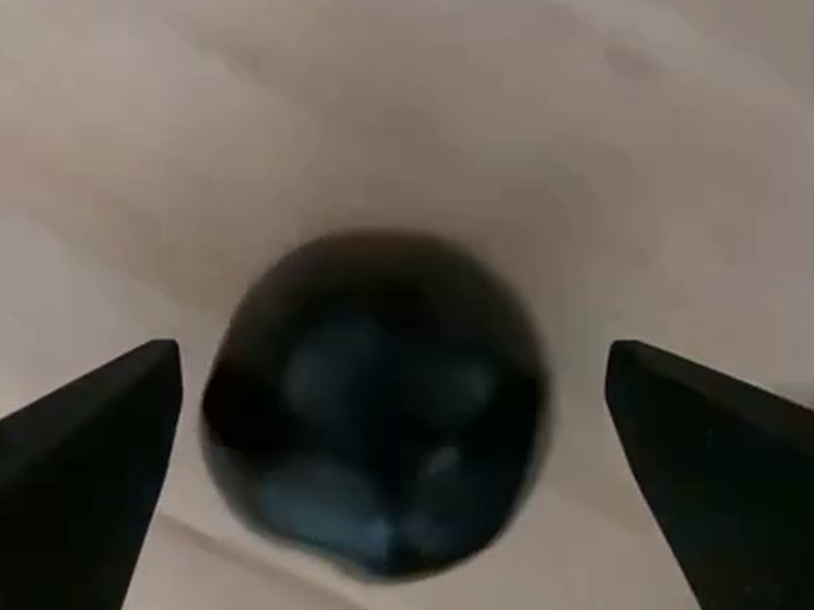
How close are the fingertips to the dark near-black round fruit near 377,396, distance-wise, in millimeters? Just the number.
15
